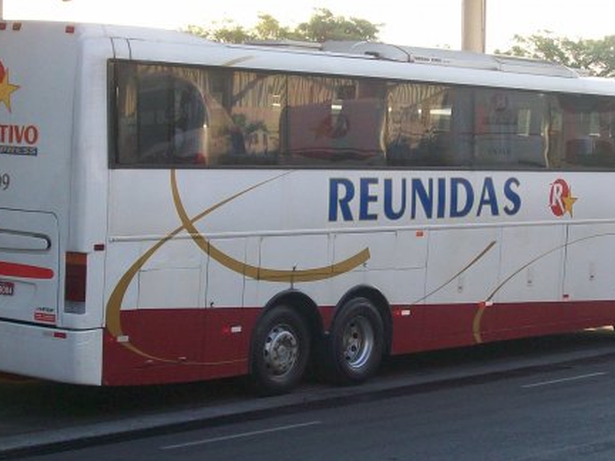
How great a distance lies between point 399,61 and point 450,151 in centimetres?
119

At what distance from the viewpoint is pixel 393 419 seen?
1351cm

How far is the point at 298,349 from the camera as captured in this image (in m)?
15.0

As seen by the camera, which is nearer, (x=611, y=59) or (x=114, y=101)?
(x=114, y=101)

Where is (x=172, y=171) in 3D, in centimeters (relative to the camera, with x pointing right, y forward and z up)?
(-125, 1352, 55)

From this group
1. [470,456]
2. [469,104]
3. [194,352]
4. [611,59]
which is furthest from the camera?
[611,59]

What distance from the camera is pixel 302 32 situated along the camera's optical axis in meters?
72.1

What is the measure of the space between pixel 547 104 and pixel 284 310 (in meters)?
4.99

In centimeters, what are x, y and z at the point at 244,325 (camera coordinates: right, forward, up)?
(-62, 1426, -93)

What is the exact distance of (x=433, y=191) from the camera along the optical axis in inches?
640

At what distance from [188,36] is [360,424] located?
410cm

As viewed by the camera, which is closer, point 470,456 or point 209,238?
point 470,456

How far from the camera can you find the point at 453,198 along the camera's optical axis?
54.2ft

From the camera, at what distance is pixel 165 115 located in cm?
1349

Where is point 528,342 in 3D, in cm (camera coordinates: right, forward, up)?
(307, 2008, -155)

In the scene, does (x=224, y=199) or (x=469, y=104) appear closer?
(x=224, y=199)

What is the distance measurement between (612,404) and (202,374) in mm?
4072

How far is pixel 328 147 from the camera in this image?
15087 millimetres

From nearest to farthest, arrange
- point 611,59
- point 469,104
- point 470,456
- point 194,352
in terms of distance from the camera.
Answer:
point 470,456
point 194,352
point 469,104
point 611,59

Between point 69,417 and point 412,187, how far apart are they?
4742mm

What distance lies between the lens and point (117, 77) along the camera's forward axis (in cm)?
1308

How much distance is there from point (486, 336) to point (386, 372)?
4.21ft

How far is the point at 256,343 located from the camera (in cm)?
1443
